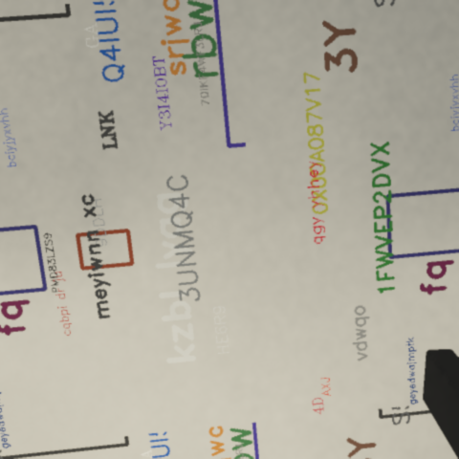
Advance the TCP 9 cm along its approach direction: would it remain short of the sheet of paper at (273, 219)? Return JSON. Answer: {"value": false}
What side-to-side motion aligns the claw with pixel (278, 292)? (Unit: centimeters) Return JSON. Count left as positive. Answer: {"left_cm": -2.0}
How much do the fingers need to go left or right to get in line with the sheet of paper at (273, 219)? (Unit: centimeters) Return JSON. Count left as positive. Answer: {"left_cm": -1.8}
does pixel (99, 357) fall within 3 cm of gripper tips
Return JSON. Answer: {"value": false}
